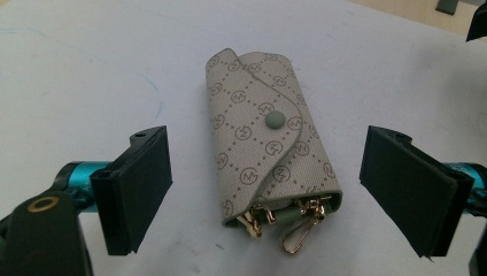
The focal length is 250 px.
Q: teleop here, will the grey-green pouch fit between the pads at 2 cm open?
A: Nope.
